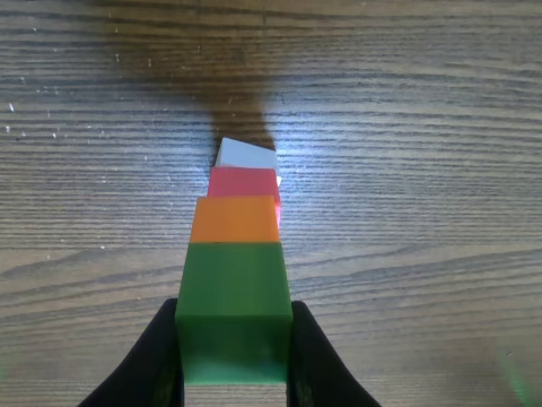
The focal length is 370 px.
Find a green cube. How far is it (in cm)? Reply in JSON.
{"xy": [233, 305], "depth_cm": 8.1}
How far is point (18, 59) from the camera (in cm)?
14.9
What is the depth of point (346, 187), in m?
0.181
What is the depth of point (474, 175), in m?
0.177
